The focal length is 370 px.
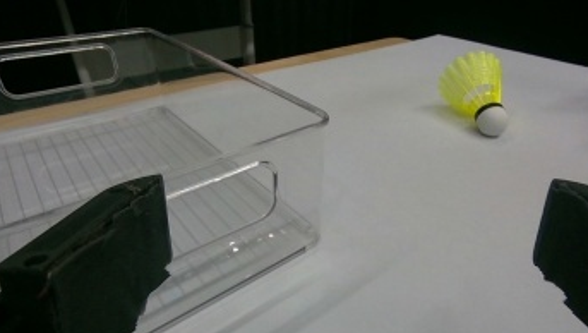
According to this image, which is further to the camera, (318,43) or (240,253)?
(318,43)

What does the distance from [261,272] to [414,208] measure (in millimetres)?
112

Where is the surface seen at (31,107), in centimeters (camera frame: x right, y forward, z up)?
(-22.4, 33.0, 5.0)

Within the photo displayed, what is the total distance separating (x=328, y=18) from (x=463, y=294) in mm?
1883

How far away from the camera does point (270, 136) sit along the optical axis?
0.764ft

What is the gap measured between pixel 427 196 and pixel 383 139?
0.280 feet

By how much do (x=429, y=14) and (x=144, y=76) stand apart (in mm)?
1358

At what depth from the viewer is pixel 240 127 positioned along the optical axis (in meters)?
0.263

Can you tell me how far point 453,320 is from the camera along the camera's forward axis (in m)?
0.169

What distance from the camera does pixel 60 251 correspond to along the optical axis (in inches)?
2.49

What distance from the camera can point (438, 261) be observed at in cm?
20.1

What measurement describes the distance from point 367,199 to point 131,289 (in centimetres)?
19.1

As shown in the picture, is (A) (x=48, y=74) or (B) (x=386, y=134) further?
(A) (x=48, y=74)

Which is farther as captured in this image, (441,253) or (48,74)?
(48,74)

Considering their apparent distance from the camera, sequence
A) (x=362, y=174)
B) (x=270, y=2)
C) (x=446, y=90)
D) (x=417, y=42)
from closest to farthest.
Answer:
(x=362, y=174), (x=446, y=90), (x=417, y=42), (x=270, y=2)

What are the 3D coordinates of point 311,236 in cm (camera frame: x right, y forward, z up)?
(1.0, 20.6, -3.9)

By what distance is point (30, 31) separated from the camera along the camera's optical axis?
4.382 ft

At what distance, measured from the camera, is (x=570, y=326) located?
164mm

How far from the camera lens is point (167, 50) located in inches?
12.62

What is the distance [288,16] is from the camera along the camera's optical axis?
5.844ft

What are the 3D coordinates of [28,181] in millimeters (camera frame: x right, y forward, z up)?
(-189, 274, -11)

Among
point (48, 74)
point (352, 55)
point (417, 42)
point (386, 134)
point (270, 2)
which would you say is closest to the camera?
point (386, 134)

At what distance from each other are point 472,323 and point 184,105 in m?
0.280
